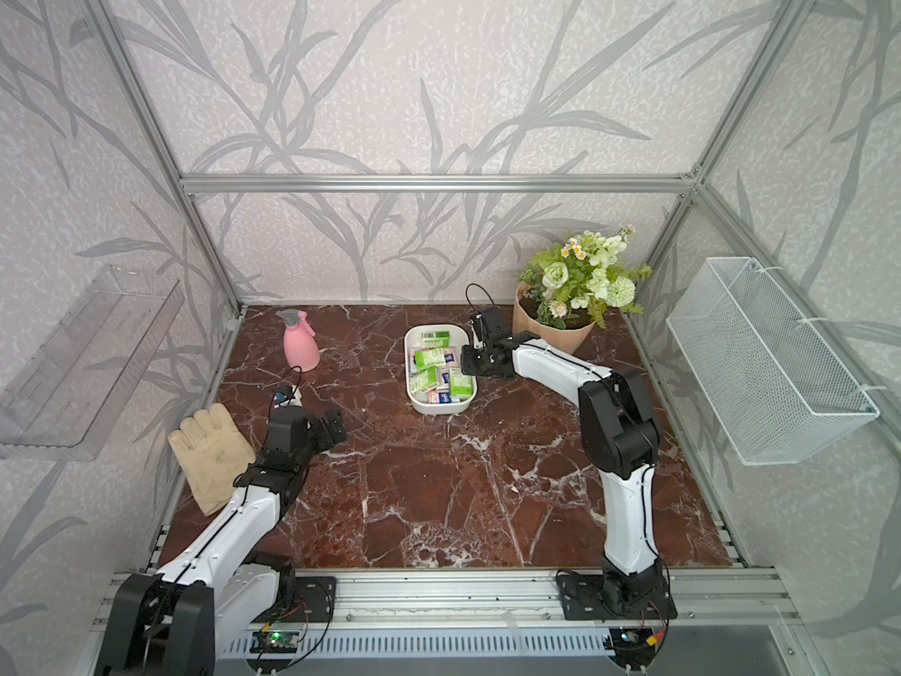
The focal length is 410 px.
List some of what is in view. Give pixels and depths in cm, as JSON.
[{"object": "pink spray bottle", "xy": [299, 342], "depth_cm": 100.7}, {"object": "beige work glove", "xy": [209, 449], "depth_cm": 93.3}, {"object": "artificial green white flowers", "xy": [567, 278], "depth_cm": 89.8}]
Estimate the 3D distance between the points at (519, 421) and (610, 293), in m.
0.353
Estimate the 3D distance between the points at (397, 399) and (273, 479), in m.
0.438
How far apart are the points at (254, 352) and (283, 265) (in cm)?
25.7
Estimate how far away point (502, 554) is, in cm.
80.2
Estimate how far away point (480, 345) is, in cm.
84.7
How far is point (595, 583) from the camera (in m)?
0.757
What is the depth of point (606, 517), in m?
0.649
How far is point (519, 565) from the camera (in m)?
0.788
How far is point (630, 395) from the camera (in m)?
0.570
